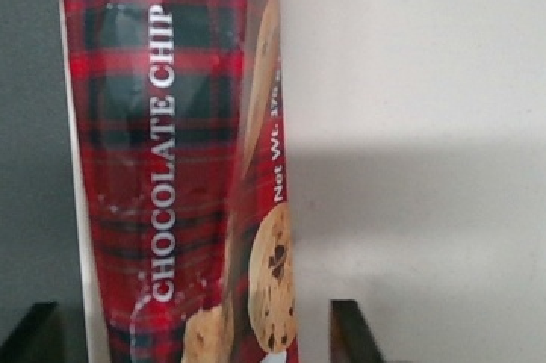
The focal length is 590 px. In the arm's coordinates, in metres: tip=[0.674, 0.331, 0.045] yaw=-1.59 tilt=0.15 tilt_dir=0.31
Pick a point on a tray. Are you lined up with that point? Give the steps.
Tray: pixel (502, 58)
Spot straight below the gripper: (190, 313)
Offset right in the picture: about 0.101 m
Offset up in the picture: about 0.074 m
Picture right, in the arm's axes = (cos(yaw), sin(yaw)) = (cos(-1.59), sin(-1.59)) = (-0.019, -1.000)
Picture up, in the arm's axes = (-sin(yaw), cos(yaw)) = (1.000, -0.019)
Move = offset right * picture right + offset up * picture up = 0.101 * (-0.019, -1.000) + 0.074 * (1.000, -0.019) = (0.072, -0.102) m
New position = tip + move = (0.674, 0.331) + (0.072, -0.102) = (0.746, 0.229) m
Distance to move = sqrt(0.072^2 + (-0.102)^2) = 0.125 m
Lined up (within 0.02 m)? 0.125 >= 0.02, so no
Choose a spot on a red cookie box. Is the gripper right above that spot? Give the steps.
Red cookie box: pixel (176, 133)
Spot straight below the gripper: (190, 313)
Offset right in the picture: about 0.007 m, ignoring height (the point only appears left of the landing spot because of the viewpoint)
Offset up in the picture: about 0.053 m
Picture right, in the arm's axes = (cos(yaw), sin(yaw)) = (cos(-1.59), sin(-1.59)) = (-0.019, -1.000)
Picture up, in the arm's axes = (-sin(yaw), cos(yaw)) = (1.000, -0.019)
Move = offset right * picture right + offset up * picture up = 0.007 * (-0.019, -1.000) + 0.053 * (1.000, -0.019) = (0.053, -0.008) m
New position = tip + move = (0.674, 0.331) + (0.053, -0.008) = (0.727, 0.323) m
Distance to move = sqrt(0.053^2 + (-0.008)^2) = 0.054 m
Lined up (within 0.02 m)? 0.054 >= 0.02, so no
